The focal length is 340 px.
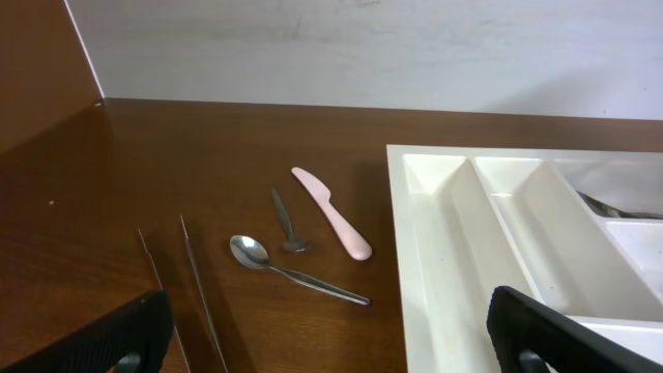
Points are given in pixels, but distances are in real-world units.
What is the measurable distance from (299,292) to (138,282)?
0.148 meters

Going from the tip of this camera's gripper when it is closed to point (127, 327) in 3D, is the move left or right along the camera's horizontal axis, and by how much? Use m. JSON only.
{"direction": "left", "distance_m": 0.046}

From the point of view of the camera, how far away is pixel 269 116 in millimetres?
586

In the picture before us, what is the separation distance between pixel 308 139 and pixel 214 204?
0.600 ft

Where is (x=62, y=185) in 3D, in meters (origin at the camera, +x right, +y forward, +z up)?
(-0.347, 0.426, 0.002)

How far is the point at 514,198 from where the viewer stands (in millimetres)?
392

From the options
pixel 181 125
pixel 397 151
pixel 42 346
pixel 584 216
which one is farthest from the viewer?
pixel 181 125

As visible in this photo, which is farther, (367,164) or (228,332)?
(367,164)

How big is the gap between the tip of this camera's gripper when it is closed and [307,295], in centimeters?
20.3

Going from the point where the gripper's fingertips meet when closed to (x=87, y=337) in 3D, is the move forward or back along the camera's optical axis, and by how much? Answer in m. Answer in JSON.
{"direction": "back", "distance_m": 0.030}

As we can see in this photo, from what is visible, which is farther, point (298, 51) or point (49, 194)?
point (298, 51)

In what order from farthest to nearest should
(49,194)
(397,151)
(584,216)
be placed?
(49,194), (397,151), (584,216)

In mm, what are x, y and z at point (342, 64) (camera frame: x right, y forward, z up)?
(16, 572, 209)

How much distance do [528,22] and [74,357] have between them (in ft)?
2.033

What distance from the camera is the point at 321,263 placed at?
317 millimetres

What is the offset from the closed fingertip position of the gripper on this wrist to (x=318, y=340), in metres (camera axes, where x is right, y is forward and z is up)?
(-0.010, 0.161, -0.083)

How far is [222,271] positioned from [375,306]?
0.469ft

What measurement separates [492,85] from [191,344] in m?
0.559

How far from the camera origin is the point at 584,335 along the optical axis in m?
0.065

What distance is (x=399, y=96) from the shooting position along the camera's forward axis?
58.8cm

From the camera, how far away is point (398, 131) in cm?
53.0

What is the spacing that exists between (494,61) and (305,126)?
12.65 inches

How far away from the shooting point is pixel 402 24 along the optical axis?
0.525m

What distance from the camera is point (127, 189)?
418mm

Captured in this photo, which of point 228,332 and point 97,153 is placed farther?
point 97,153

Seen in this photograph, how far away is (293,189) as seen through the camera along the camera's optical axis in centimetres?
41.3

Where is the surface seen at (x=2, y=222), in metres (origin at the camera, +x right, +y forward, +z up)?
(-0.367, 0.370, -0.039)
